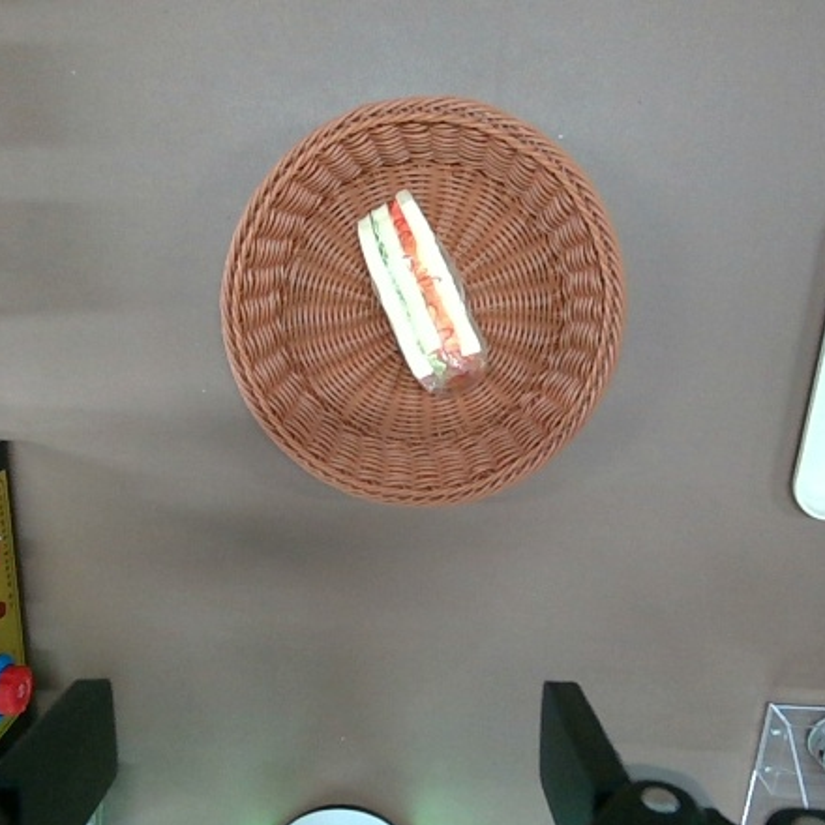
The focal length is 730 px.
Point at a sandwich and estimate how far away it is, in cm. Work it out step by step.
Location: (420, 291)
Endpoints: (382, 308), (454, 277)
Size in pixels = sqrt((454 - 382)^2 + (308 - 277)^2) = 78 px
True size ≈ 5.2 cm
Distance = focal length * true size / size in pixels = 730 * 5.2 / 78 = 48.7 cm
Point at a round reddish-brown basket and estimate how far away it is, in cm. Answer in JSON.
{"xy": [299, 375], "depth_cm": 58.5}
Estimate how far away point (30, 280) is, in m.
0.59
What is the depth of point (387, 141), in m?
0.51
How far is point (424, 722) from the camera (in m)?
0.69
